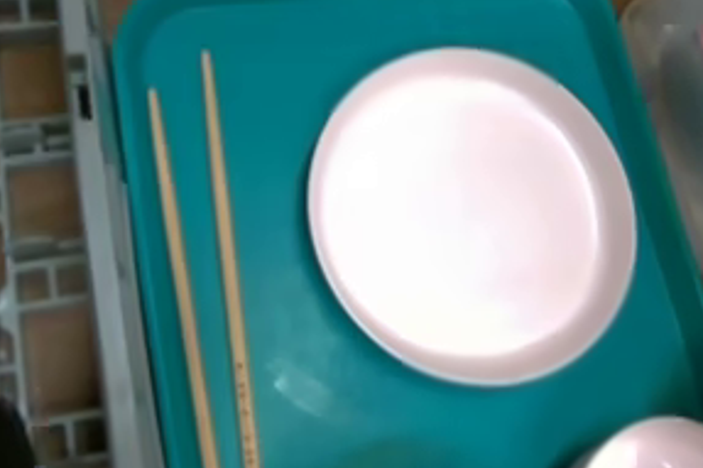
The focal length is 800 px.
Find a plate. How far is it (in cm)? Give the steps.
Position in the image: (469, 189)
Opposite edges: (472, 50), (472, 383)
Size in the image = 383 - 50 = 333 px
Actual size ≈ 18.4 cm
Depth = focal length · actual size / size in the image = 800 · 18.4 / 333 = 44.2 cm
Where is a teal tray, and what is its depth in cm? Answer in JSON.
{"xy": [393, 444], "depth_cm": 39.7}
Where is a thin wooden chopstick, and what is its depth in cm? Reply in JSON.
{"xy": [160, 133], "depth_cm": 41.0}
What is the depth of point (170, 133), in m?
0.414
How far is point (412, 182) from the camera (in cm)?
44.1
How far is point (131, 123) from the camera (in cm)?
40.2
